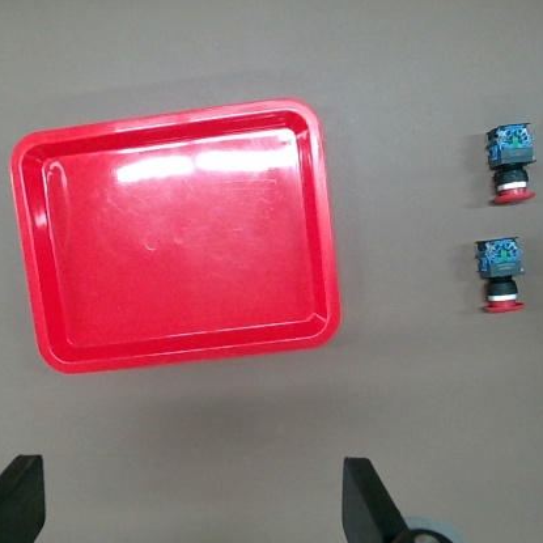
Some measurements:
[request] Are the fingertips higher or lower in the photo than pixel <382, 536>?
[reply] Higher.
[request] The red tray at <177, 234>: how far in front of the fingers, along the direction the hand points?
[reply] 411 mm.
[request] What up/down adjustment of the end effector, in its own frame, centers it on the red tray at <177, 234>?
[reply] Up: 73 mm.
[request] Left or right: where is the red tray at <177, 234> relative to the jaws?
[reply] Left.
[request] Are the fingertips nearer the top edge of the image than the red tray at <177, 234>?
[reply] No.
